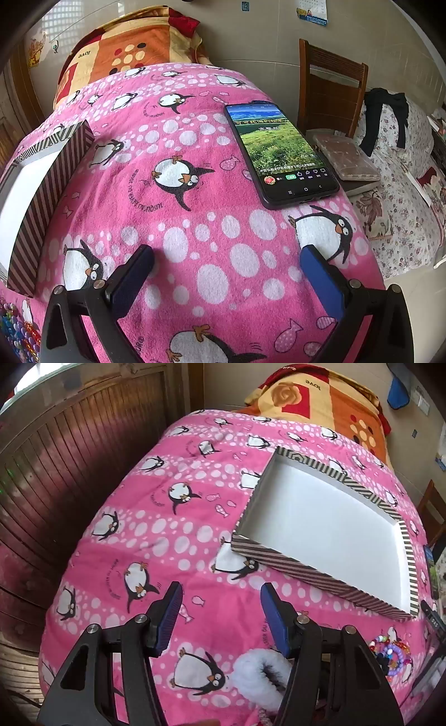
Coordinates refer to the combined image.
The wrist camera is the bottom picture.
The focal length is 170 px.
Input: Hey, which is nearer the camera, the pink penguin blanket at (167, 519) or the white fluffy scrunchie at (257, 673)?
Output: The white fluffy scrunchie.
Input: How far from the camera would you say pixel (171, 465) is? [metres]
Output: Approx. 0.272 metres.
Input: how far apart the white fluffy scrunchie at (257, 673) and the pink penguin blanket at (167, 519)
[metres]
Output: Approx. 0.199 metres.
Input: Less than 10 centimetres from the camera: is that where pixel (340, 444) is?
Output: No.
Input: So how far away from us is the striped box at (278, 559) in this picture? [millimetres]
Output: Approx. 166 millimetres.
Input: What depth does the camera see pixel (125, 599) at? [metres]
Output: Approx. 0.166 metres.
